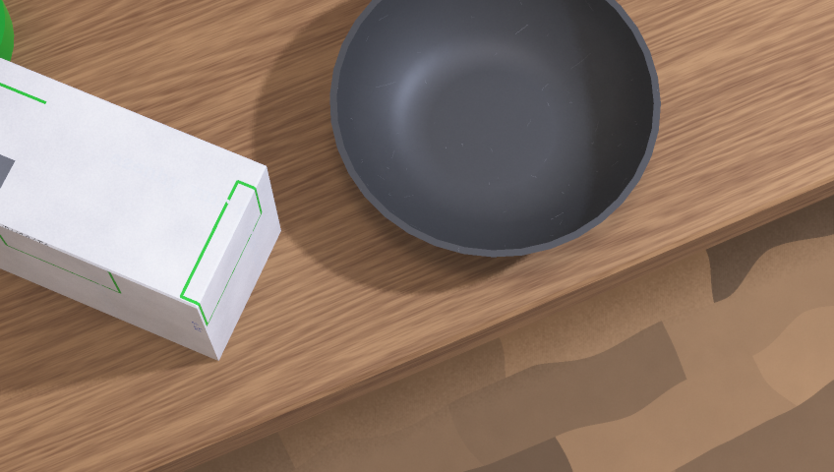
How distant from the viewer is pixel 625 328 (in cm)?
155.2

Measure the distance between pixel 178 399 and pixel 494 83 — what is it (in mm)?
198

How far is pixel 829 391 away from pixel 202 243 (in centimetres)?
93.6

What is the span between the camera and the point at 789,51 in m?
0.827

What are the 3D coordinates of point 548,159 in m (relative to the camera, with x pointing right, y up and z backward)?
(0.058, 0.034, -0.806)

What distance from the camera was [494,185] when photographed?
80.2 cm

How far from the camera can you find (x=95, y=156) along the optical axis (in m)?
0.724

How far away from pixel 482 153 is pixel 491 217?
31mm

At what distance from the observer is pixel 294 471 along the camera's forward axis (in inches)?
59.58

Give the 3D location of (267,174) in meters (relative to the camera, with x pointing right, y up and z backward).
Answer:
(-0.060, 0.025, -0.730)

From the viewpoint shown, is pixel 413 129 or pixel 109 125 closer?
pixel 109 125

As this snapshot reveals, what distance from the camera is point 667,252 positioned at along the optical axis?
2.627ft

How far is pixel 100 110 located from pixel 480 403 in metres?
0.843

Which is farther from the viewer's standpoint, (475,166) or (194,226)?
(475,166)

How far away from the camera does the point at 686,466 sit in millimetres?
1514

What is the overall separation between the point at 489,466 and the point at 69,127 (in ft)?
2.770

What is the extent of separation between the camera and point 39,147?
0.725m

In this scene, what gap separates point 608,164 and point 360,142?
10.8cm

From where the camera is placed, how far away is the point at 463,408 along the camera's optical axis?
153.0 centimetres

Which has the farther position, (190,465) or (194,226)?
(190,465)

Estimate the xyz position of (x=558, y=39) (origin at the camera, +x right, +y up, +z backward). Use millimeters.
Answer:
(63, 87, -816)
